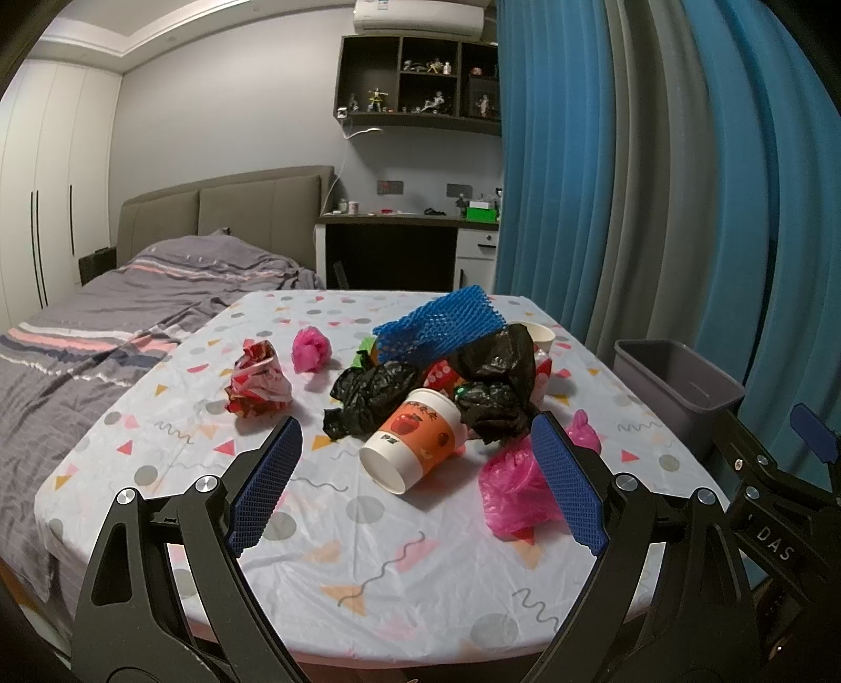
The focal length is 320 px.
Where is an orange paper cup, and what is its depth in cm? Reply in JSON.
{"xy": [413, 447], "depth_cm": 24.8}
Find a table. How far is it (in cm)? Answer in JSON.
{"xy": [400, 594], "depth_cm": 16.5}
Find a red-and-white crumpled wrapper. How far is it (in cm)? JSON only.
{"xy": [258, 381], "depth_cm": 31.8}
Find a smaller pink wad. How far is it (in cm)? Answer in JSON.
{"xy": [311, 350], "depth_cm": 41.0}
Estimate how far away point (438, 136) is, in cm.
178.7
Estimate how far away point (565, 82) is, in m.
0.705
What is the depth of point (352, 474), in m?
0.270
